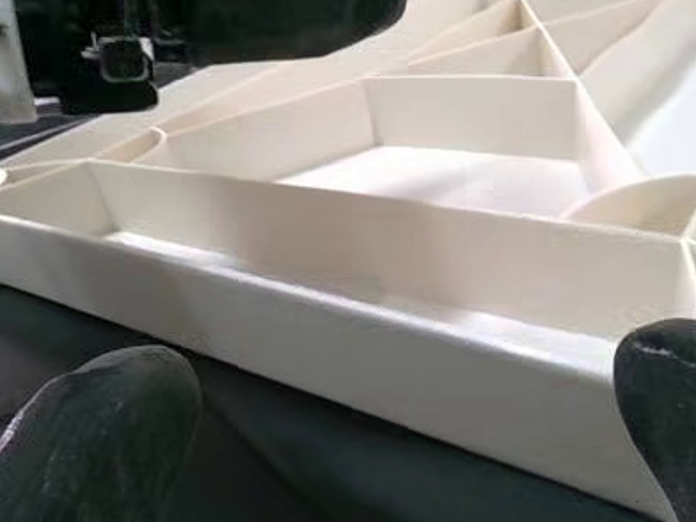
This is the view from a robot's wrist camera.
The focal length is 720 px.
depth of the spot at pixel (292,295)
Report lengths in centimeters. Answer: 15.9 cm
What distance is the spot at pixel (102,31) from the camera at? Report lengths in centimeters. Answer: 18.3 cm
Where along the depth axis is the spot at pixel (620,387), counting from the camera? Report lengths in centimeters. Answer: 9.9 cm
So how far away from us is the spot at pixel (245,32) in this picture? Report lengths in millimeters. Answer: 193 mm
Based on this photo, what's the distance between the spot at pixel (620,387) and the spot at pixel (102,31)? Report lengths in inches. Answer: 5.9 in
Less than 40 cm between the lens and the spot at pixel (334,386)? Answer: yes
